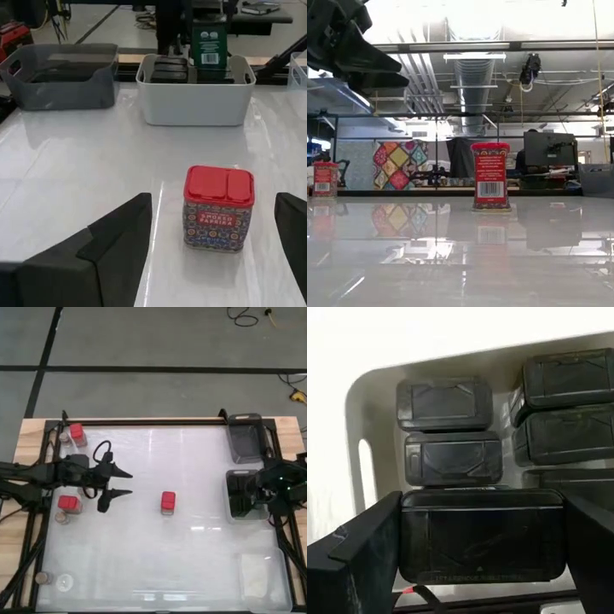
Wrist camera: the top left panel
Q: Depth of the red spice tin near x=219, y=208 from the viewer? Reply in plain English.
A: Estimated at 25.2 cm.
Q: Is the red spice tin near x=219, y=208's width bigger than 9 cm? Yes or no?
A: No
